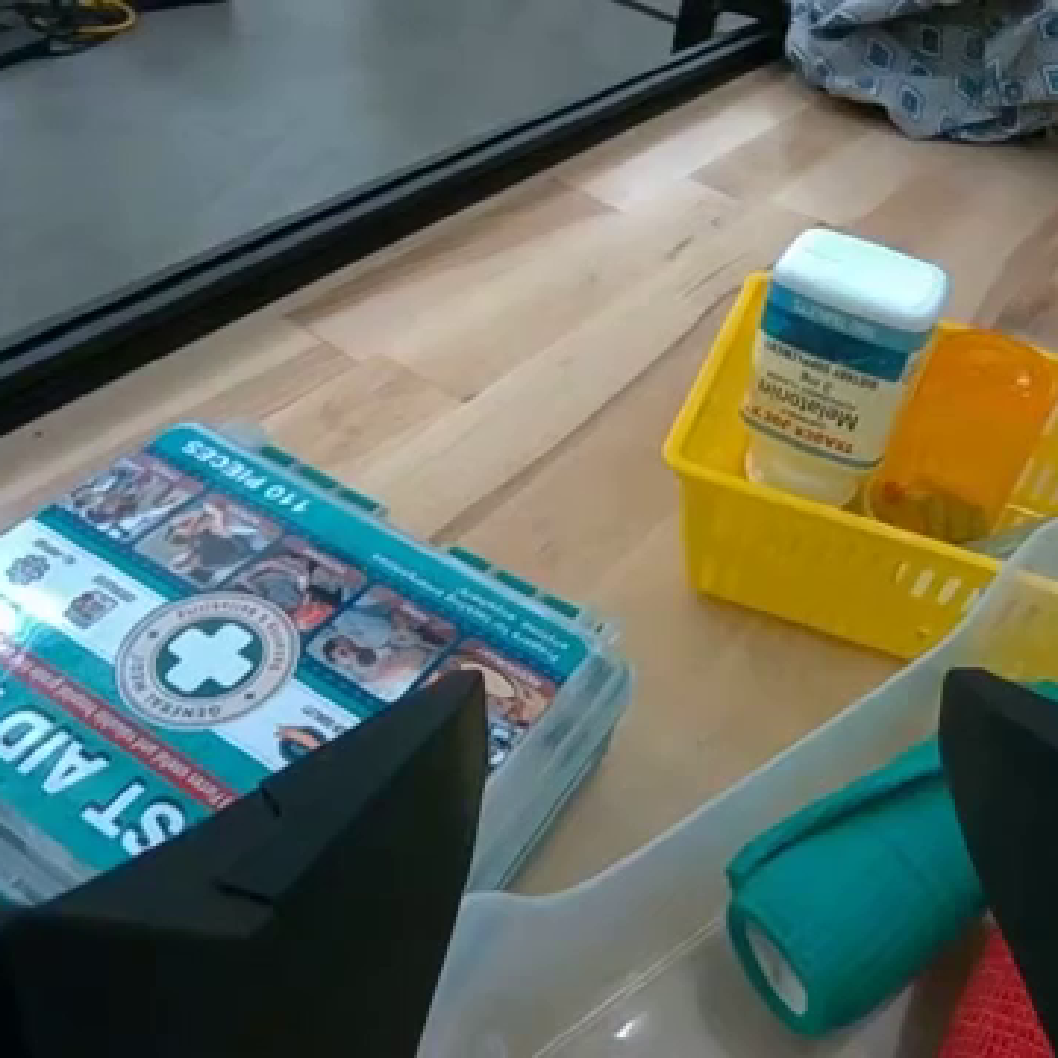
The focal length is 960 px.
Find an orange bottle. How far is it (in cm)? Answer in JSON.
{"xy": [974, 412], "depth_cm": 29.6}
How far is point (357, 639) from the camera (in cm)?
20.4
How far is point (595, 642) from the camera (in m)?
0.213
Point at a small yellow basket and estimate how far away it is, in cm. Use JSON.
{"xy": [786, 556], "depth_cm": 26.2}
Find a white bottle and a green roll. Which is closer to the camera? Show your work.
White bottle: pixel (856, 295), depth ≈ 26.3 cm
Green roll: pixel (856, 897), depth ≈ 19.8 cm
Comparison: 19.8 < 26.3
Answer: green roll
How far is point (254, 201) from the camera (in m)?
2.001
